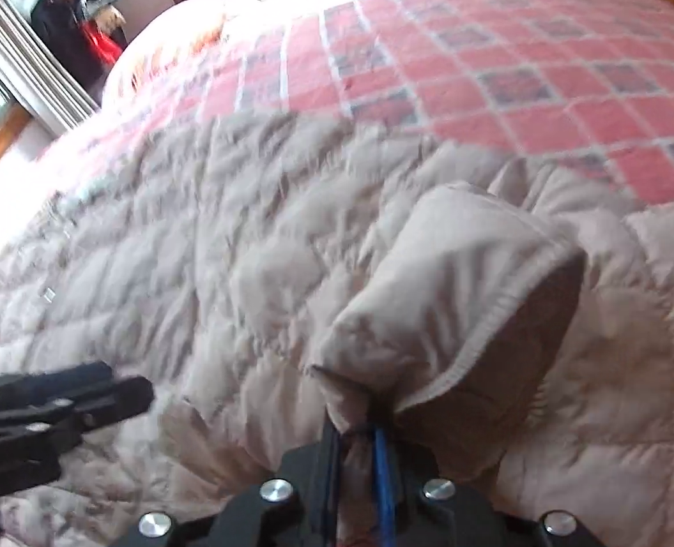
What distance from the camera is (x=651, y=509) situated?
91 mm

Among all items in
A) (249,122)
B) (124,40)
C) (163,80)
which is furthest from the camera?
(124,40)

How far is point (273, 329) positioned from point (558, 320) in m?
0.131

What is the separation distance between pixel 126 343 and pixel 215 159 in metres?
0.156

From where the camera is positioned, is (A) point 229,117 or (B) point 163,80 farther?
(B) point 163,80

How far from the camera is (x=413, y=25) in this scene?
1.086ft

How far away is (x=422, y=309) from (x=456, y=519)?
0.177ft

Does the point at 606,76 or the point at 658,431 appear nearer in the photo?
the point at 658,431

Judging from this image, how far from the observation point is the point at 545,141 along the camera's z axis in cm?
20.4

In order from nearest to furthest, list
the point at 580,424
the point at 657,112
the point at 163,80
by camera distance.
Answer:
the point at 580,424 → the point at 657,112 → the point at 163,80

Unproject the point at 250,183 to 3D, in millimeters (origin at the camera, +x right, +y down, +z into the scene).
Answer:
(-58, -61, 257)

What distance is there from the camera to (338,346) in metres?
0.104

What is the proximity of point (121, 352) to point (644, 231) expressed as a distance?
299 mm

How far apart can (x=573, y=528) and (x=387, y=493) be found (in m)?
0.041

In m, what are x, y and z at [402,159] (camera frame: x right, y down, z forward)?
(0.038, -0.068, 0.225)

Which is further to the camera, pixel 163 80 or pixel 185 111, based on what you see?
pixel 163 80

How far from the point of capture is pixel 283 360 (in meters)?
0.174

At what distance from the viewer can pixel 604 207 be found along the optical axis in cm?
17.1

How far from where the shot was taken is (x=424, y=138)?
23.1 centimetres

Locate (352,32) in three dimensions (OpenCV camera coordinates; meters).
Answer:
(0.013, -0.257, 0.360)

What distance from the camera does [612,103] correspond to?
0.693 ft

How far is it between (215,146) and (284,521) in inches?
11.75

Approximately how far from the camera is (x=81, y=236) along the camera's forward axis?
12.89 inches
